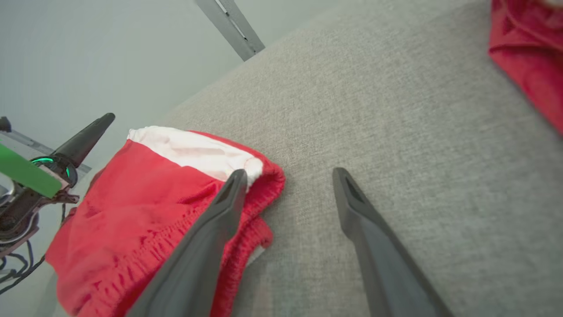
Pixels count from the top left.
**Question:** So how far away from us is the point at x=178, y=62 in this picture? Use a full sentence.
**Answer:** In camera coordinates, the point at x=178, y=62 has a depth of 24.3 in.

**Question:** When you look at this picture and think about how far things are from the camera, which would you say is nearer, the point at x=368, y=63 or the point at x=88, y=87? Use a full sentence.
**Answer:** Between the point at x=368, y=63 and the point at x=88, y=87, the one closer to the camera is the point at x=368, y=63.

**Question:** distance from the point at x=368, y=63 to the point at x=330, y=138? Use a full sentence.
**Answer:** The distance from the point at x=368, y=63 to the point at x=330, y=138 is 2.4 in.

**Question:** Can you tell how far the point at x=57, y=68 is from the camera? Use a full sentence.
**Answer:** The camera is separated from the point at x=57, y=68 by 24.5 in.

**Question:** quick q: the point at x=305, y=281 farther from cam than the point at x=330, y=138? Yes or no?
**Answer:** No.

